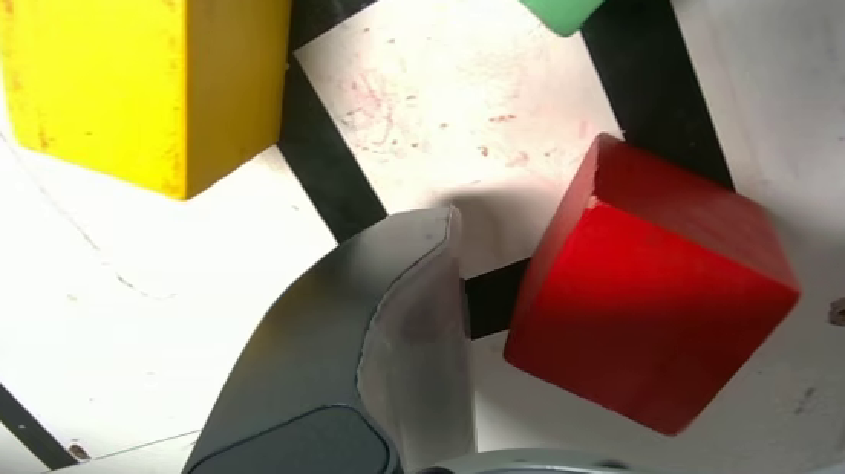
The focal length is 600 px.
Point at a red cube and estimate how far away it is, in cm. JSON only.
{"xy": [659, 280], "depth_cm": 10.3}
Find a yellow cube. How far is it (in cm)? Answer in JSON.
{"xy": [141, 38], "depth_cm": 10.3}
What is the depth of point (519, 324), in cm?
11.6
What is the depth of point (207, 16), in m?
0.106
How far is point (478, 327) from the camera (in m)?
0.167
